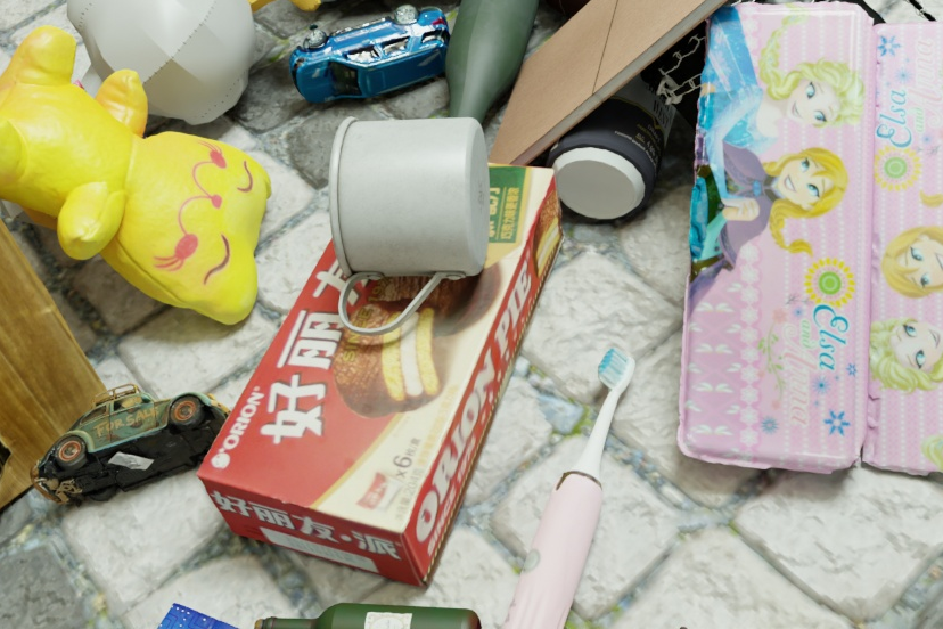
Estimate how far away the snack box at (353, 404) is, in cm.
56.4
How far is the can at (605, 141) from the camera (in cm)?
64.6
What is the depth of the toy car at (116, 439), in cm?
56.8
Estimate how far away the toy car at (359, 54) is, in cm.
75.3
